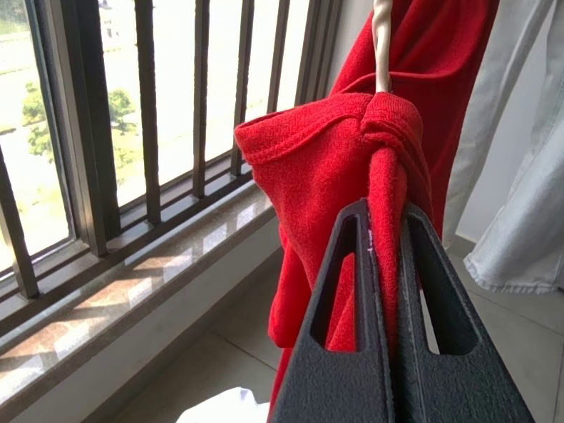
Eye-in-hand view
(1) In this image, which is closer: point x=326, y=202 or point x=85, y=307? Tell me briefly.
Solution: That would be point x=326, y=202.
(2) Camera distance of point x=211, y=325? (in centimetres) Tell me briefly.
Solution: The camera is 119.3 cm from point x=211, y=325.
(3) Which of point x=227, y=319 or point x=26, y=381 is the shorter distance from the camera? Tell me briefly.
Solution: Closer: point x=26, y=381
(4) What is the depth value of point x=232, y=155? (in centimetres) Tell me briefly.
Solution: I'd estimate 113.5 cm.
(5) Give me the depth of point x=279, y=22. (in centimetres) Tell me briefly.
Solution: Point x=279, y=22 sits about 104.9 cm away.
(6) How far are point x=227, y=319 and point x=211, y=325 from each other? (in centimetres) Tell me briefly.
Solution: My estimate is 5.1 cm.
